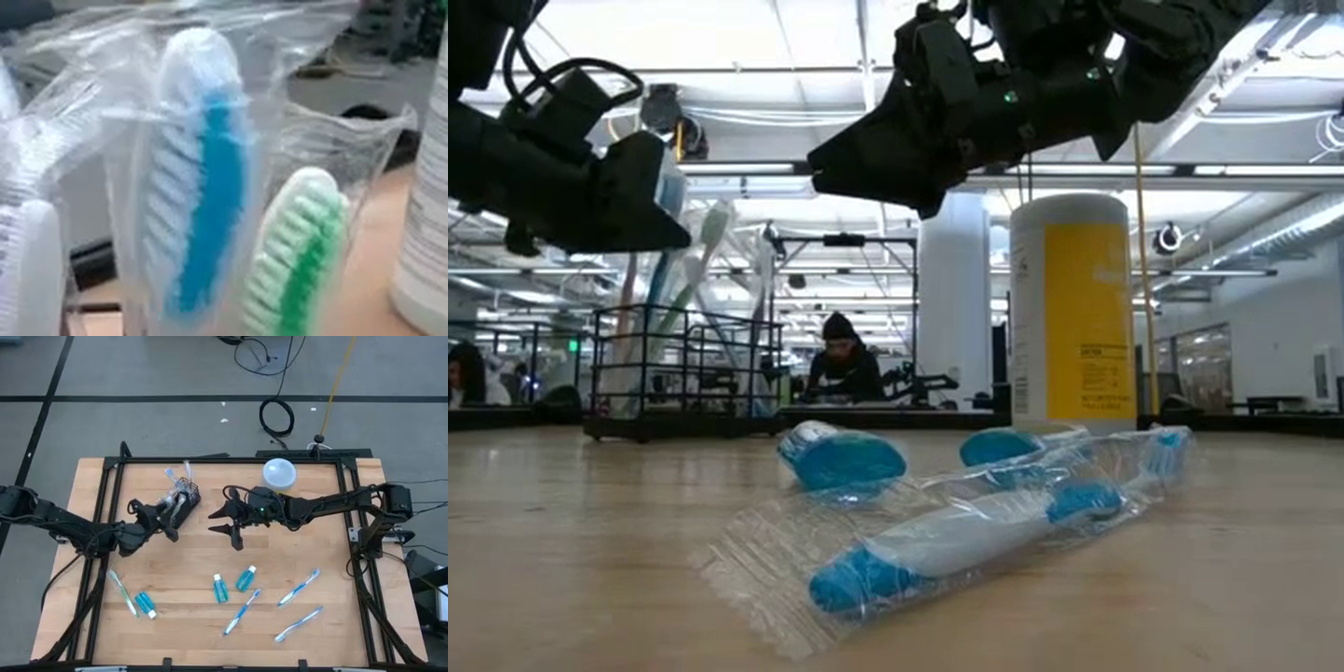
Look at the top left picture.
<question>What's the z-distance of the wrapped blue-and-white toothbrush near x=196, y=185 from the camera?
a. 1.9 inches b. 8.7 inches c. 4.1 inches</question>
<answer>c.</answer>
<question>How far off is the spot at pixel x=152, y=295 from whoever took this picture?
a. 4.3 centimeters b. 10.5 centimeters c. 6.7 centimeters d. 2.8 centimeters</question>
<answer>b.</answer>
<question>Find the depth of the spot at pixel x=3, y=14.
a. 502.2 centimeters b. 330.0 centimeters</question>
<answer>b.</answer>
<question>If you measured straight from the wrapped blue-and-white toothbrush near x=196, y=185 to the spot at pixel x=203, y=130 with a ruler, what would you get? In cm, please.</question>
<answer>0.8 centimeters</answer>
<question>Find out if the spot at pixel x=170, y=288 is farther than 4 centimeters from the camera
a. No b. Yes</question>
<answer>b.</answer>
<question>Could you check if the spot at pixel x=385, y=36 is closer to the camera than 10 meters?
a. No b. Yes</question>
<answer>b.</answer>
